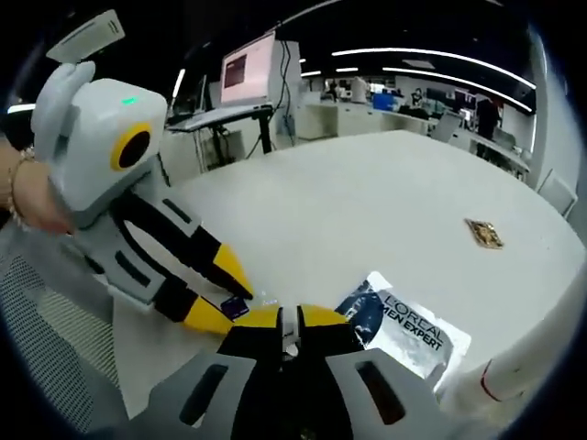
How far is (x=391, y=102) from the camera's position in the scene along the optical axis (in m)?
1.922

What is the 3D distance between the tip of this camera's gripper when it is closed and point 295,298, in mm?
29

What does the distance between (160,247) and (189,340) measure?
0.148m

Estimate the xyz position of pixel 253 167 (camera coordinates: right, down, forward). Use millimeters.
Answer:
(-83, -123, 423)

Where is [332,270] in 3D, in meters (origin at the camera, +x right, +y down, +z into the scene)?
(0.039, 0.046, 0.175)

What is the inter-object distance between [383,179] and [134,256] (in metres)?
0.376

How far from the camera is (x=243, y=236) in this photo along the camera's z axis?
22.8 cm

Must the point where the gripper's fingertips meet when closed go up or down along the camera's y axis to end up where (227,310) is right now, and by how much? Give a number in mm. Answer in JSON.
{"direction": "down", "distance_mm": 19}

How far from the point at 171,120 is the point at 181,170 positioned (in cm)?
110.2

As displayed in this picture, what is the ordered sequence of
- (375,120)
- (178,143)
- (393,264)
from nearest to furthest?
(393,264) → (178,143) → (375,120)

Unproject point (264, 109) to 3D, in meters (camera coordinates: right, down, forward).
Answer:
(-0.073, -0.317, 0.482)

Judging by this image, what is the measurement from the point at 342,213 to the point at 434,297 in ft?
0.511

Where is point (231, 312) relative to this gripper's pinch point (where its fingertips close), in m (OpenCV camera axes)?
(-0.060, 0.020, 0.017)

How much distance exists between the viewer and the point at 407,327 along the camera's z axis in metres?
0.113

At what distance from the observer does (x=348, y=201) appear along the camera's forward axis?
27.2 centimetres

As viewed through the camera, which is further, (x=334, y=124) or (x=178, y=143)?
(x=334, y=124)

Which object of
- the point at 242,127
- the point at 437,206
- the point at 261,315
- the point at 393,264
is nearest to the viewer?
the point at 261,315

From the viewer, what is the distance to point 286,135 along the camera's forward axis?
354.4 cm

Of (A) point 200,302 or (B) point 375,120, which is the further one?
(B) point 375,120

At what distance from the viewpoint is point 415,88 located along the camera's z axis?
3228 millimetres

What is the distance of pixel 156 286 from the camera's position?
0.307 ft

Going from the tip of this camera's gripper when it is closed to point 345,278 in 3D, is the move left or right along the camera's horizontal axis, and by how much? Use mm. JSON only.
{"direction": "right", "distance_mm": 38}

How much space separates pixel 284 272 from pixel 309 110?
3.569 meters

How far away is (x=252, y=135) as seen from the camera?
1.789 meters

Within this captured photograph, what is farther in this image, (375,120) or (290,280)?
(375,120)

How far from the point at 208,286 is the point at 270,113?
20.38 inches

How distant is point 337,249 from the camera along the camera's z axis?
0.197 m
